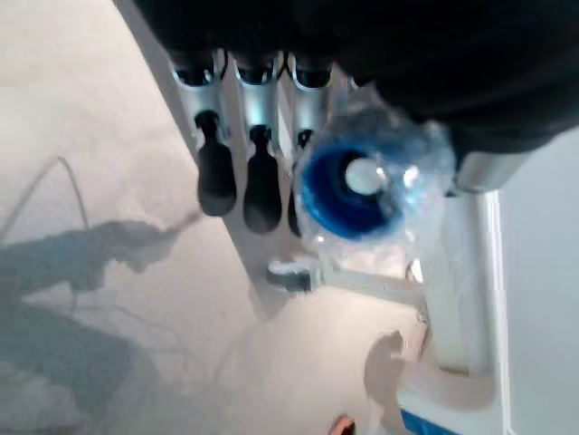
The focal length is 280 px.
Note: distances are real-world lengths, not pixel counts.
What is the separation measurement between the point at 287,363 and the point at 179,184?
0.52 m

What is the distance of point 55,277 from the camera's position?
1.404 ft

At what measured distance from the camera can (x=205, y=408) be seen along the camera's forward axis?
58.0cm

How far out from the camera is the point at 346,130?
0.10m

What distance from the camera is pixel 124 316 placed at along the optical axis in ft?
1.61

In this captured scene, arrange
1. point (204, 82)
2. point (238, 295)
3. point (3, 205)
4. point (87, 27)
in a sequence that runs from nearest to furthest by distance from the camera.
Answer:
point (204, 82), point (3, 205), point (87, 27), point (238, 295)

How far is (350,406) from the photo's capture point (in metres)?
0.93

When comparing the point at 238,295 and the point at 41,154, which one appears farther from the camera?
the point at 238,295

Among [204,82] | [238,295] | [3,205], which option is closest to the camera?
[204,82]

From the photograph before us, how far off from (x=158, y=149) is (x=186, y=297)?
28.7cm

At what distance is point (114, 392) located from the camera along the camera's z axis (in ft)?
1.53

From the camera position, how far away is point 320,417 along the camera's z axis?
838mm

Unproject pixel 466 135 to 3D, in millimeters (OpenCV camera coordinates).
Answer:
(45, -26, 75)

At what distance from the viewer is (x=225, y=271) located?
622 mm

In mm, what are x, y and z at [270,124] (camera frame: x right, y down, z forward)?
(-13, -57, 147)

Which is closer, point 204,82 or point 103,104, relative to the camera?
point 204,82

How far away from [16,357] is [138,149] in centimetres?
36.1

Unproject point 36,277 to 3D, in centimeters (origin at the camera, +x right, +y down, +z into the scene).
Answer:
(-37.9, 6.5, 41.2)

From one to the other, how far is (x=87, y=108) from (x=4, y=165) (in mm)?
143

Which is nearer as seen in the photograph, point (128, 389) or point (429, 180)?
point (429, 180)

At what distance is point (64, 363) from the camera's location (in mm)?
432

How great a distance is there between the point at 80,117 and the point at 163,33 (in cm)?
49.2

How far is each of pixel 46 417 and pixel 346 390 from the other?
30.49 inches
